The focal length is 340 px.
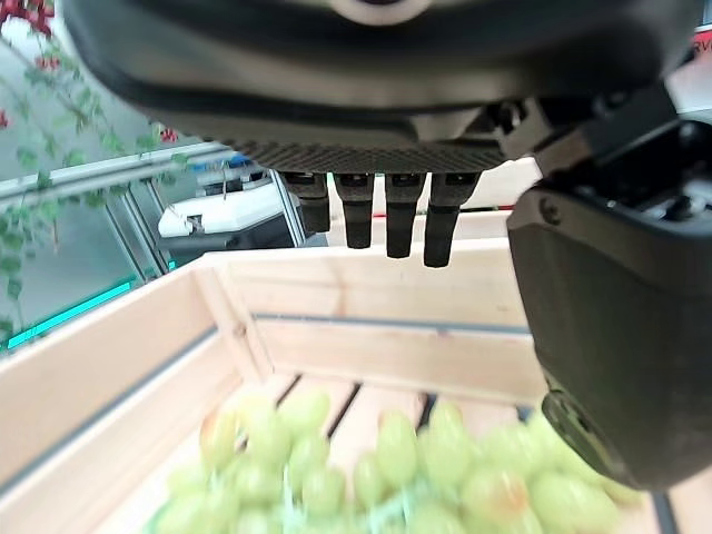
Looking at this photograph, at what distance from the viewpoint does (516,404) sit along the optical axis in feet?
0.821

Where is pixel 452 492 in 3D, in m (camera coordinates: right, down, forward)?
(0.039, 0.104, 0.165)

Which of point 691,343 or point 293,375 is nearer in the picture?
point 691,343

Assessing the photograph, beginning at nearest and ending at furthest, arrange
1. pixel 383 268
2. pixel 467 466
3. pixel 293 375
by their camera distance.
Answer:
1. pixel 467 466
2. pixel 383 268
3. pixel 293 375

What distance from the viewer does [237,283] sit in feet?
1.074

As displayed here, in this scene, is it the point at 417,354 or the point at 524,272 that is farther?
the point at 417,354

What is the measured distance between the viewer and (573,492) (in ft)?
0.506

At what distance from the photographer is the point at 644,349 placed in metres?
0.053

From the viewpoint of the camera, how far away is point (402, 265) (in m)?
0.245

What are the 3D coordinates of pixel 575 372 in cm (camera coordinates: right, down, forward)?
(4.0, 1.8, 6.6)

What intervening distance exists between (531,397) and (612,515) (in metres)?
0.096

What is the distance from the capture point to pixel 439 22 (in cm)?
3.8

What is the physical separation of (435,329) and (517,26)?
0.231 meters

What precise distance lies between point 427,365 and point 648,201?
0.778 feet

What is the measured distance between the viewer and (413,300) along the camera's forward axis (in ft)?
0.835

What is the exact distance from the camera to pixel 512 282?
0.700 ft

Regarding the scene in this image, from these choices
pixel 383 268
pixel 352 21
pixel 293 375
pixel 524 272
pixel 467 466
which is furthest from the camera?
pixel 293 375

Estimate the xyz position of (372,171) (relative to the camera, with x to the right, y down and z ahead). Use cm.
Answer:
(0.0, -2.4, 7.4)

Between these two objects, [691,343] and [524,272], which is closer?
[691,343]

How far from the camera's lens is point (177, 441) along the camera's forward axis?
0.960ft

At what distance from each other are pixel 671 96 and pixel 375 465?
0.190 metres

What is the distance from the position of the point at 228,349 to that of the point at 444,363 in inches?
8.34

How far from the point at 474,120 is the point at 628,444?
0.215 feet
